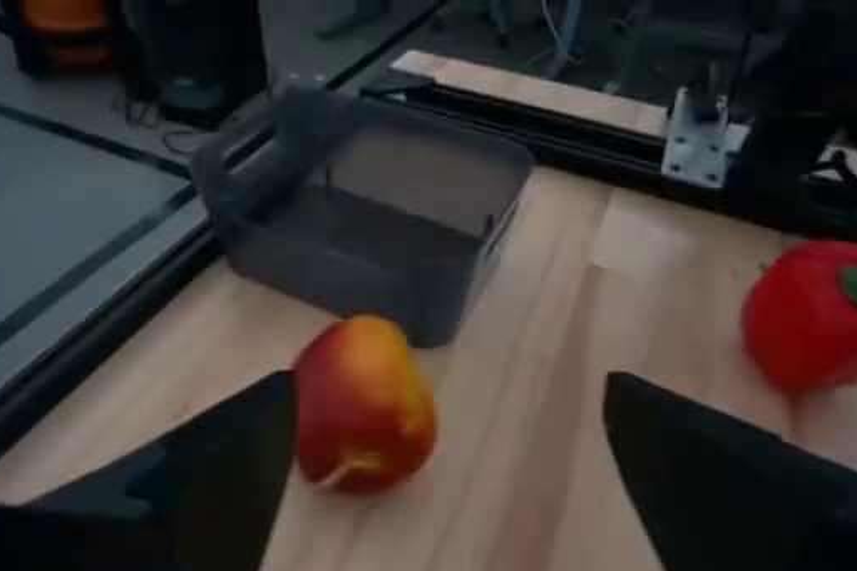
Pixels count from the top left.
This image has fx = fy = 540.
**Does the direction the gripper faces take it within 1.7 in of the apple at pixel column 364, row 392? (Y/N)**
N

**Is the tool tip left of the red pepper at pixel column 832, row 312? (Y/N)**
Y

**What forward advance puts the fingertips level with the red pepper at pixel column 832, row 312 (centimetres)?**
16.9 cm

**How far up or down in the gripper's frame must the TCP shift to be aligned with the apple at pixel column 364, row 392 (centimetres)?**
5.0 cm down

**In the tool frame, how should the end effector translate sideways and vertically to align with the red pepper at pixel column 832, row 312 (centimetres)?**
21.2 cm right, 4.4 cm down

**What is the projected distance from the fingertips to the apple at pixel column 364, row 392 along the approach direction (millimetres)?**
94 mm

